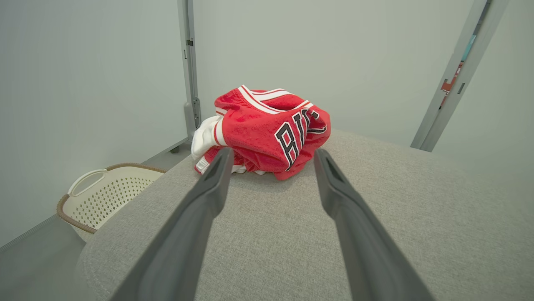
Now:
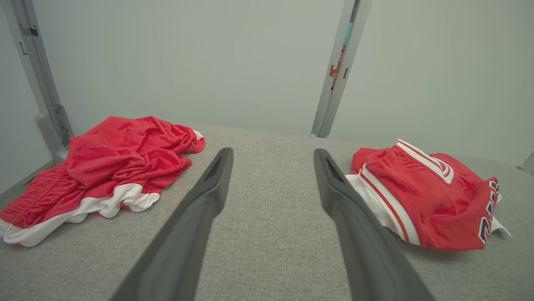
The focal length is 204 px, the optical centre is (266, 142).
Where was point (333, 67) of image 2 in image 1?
[447, 81]
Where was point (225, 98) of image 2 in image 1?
[325, 103]
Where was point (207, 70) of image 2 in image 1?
[314, 78]
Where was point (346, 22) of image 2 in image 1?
[469, 35]
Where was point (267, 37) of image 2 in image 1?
[377, 50]
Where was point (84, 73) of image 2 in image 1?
[217, 76]
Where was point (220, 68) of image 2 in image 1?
[326, 77]
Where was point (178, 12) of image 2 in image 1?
[298, 28]
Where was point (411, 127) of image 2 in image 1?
out of view
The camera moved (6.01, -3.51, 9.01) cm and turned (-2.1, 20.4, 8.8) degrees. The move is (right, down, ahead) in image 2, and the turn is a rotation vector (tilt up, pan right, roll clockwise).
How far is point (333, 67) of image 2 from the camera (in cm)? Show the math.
Same point in image 1: (447, 81)
Lens distortion: too large to triangulate
Depth by eye ≈ 68.1 cm
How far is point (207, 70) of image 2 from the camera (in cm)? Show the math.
Same point in image 1: (314, 78)
Lens distortion: small
Without the rotation = (314, 78) rotated by (2.1, -20.4, -8.8) degrees = (230, 69)
Parallax in x = 230 - 207 = 23 px
Pixels from centre = 230 - 266 = -36 px
Depth = (focal length × move right - pixels from centre × move ahead) / parallax = (204 × 6.01 - (-36) × 9.01) / 23 = (1226.04 - (-324.36)) / 23 = 1550.4 / 23 = 67.4 cm
